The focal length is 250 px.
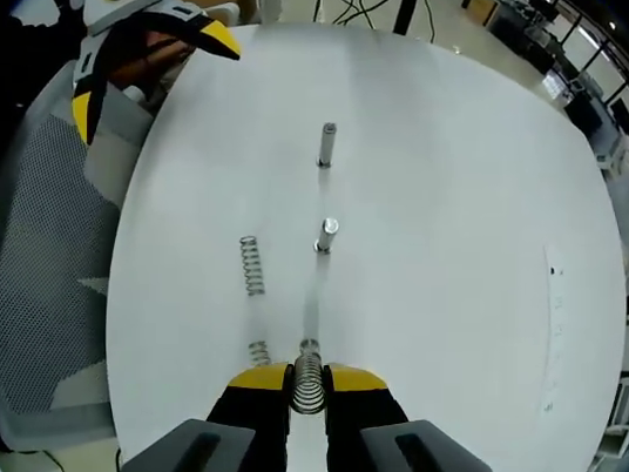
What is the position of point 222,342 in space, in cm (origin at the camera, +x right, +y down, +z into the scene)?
(-8.1, 9.3, 19.5)

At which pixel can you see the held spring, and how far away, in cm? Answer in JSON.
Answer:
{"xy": [308, 389], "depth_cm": 9.4}

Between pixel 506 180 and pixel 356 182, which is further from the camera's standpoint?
pixel 506 180

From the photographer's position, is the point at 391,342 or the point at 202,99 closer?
the point at 391,342

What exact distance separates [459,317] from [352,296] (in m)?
0.118

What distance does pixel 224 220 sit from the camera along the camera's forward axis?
0.230 meters

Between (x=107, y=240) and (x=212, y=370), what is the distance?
21.9 centimetres

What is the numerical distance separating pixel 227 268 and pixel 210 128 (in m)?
0.176

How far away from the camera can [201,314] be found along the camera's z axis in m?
0.202

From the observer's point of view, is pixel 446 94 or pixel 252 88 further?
pixel 446 94

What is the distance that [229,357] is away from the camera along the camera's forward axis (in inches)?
7.53

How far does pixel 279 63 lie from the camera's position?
1.023 ft

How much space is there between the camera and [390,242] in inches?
9.13

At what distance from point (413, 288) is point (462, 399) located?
141mm

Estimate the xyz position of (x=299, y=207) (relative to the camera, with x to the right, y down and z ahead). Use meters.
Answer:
(-0.014, -0.028, 0.238)

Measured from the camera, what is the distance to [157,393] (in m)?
0.172

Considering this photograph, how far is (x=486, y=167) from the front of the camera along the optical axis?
276mm

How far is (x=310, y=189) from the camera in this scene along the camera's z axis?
0.801 ft
